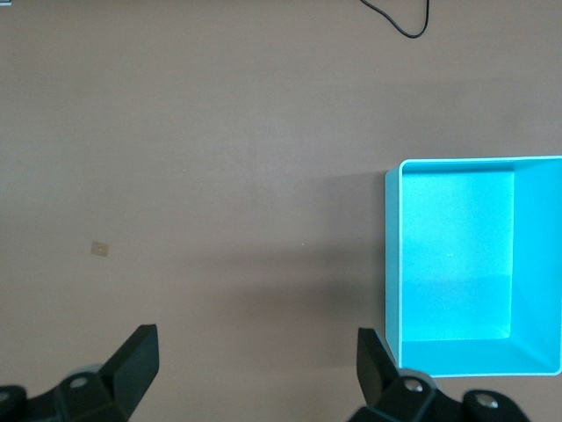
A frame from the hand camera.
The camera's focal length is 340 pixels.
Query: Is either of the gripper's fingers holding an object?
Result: No, neither is.
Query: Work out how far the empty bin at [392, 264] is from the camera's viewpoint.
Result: Approximately 51.9 centimeters.
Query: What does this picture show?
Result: A bright blue, empty open container sits on a plain greyish-beige surface, with two black gripper fingers at the bottom and a bit of dark cable at the top.
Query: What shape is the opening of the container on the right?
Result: Rectangular
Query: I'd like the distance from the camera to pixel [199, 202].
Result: Approximately 57.5 centimeters.
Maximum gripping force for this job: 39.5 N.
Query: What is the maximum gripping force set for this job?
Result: The maximum gripping force is 39.5 N.
